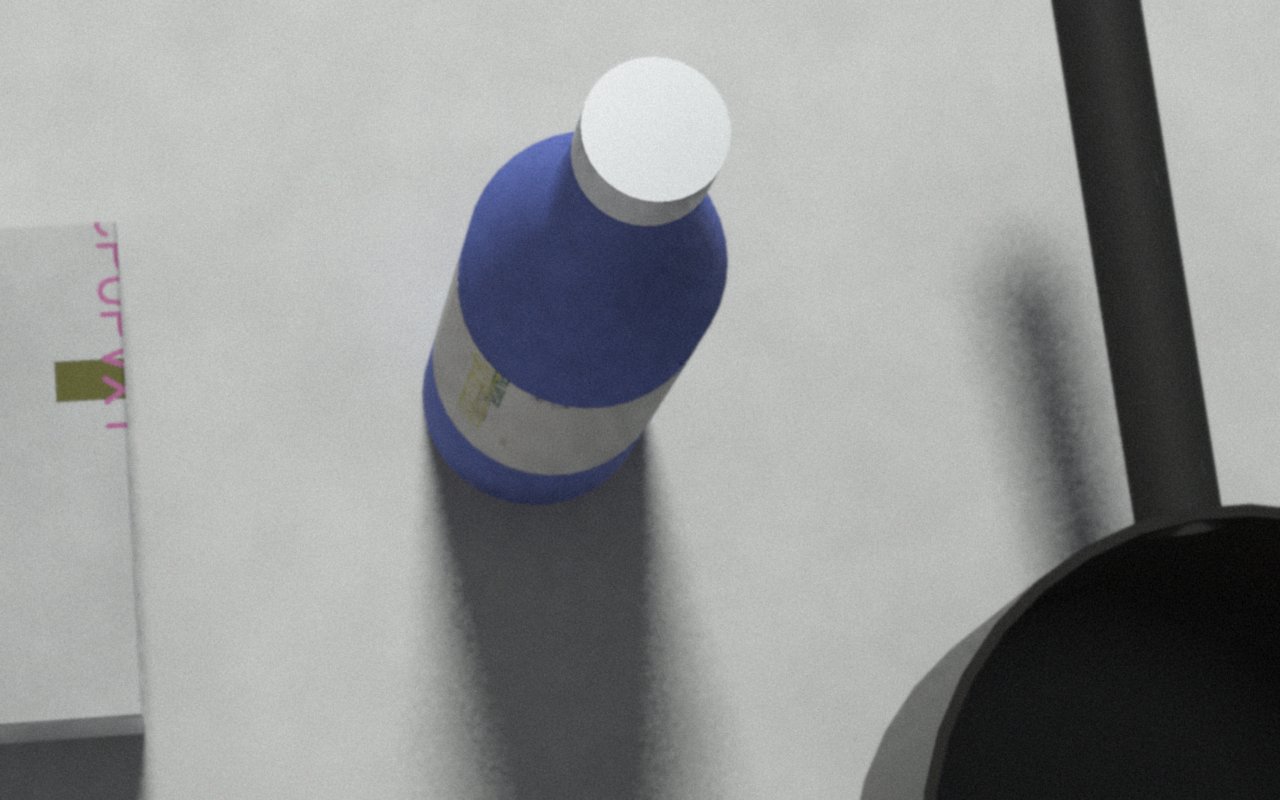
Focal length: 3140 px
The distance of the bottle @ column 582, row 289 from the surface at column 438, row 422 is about 15.1cm.
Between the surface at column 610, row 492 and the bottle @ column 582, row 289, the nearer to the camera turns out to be the bottle @ column 582, row 289.
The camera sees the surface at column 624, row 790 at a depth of 82.4cm.
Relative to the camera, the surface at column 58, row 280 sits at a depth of 79.9cm.
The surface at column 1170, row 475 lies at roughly 76.3cm from the camera.
